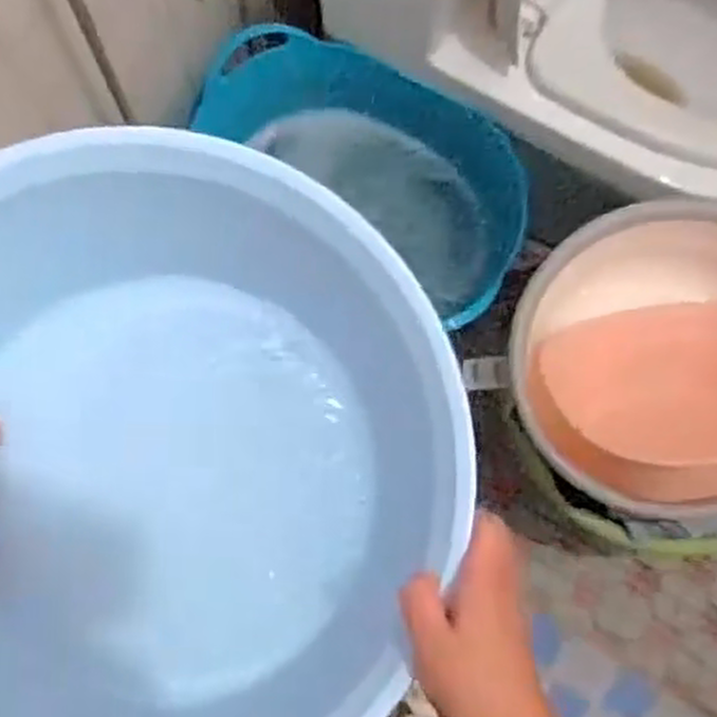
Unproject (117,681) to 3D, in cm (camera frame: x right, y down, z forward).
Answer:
(-17.4, 23.5, 58.4)

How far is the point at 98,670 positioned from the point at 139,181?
0.35m

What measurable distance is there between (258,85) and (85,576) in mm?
871

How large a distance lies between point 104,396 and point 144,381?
3.2 centimetres

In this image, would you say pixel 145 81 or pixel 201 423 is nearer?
pixel 201 423

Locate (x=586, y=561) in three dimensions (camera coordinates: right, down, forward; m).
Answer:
(0.378, 0.343, 1.461)

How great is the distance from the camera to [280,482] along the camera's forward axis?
61.0cm

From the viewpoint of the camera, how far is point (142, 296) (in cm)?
61.3

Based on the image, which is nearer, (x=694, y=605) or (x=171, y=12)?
(x=171, y=12)

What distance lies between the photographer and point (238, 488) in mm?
615

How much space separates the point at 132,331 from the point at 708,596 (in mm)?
1150

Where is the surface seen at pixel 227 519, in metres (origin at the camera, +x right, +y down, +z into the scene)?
(-0.097, 0.119, 0.613)

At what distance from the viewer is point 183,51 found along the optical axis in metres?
1.16

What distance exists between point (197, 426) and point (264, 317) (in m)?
0.10

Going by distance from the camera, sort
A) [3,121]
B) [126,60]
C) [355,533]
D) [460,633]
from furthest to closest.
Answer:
[126,60]
[3,121]
[355,533]
[460,633]

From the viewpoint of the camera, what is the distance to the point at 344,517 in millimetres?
592

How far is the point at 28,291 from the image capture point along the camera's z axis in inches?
23.18

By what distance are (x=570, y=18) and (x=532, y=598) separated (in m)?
0.89

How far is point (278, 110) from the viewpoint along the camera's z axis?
128.7 centimetres

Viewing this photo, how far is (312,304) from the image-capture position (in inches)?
23.72

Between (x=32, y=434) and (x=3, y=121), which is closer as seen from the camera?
(x=32, y=434)

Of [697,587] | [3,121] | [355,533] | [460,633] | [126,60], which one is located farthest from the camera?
[697,587]

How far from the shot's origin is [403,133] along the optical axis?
1251 millimetres
